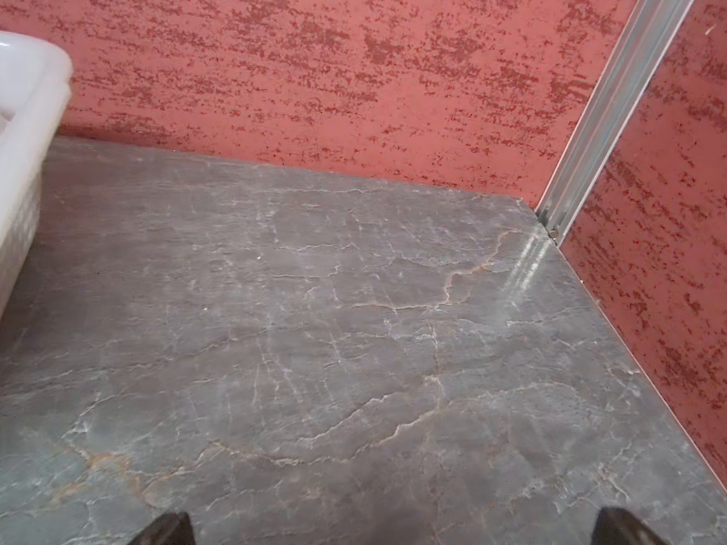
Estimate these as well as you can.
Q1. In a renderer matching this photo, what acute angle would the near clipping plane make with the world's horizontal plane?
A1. 52 deg

